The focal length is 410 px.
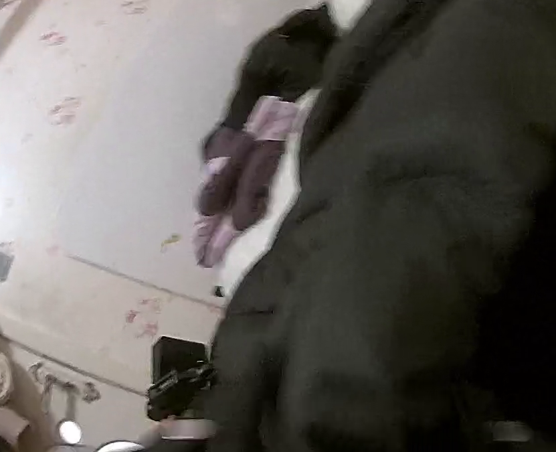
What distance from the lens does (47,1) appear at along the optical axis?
1.350 m

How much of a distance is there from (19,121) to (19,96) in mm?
110

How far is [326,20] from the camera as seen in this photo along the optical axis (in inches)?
43.31

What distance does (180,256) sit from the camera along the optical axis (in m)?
1.249

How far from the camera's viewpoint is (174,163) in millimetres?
1315

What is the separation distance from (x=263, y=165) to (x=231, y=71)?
70.0 centimetres

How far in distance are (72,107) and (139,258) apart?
592 mm

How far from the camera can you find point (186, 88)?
4.572 feet

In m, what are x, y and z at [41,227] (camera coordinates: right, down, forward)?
(-0.761, -0.005, 1.159)

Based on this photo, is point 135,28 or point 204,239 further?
point 135,28

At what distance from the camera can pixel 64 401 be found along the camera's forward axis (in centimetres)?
105.1

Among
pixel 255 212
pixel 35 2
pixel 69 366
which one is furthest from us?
pixel 35 2

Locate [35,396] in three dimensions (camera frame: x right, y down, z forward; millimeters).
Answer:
(-769, 499, 1027)

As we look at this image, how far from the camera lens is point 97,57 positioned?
52.75 inches

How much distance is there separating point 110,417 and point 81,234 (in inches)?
22.15

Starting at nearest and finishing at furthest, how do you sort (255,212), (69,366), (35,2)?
(255,212) → (69,366) → (35,2)

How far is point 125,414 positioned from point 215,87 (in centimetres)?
113.1

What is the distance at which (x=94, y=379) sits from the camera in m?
1.096

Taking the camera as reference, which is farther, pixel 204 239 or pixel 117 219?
pixel 117 219

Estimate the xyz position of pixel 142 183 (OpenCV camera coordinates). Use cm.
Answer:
(-43.8, -13.6, 127.4)

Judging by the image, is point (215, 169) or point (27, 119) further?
point (27, 119)

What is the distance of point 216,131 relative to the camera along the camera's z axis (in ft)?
3.991

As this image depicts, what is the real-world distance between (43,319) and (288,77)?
3.270 feet
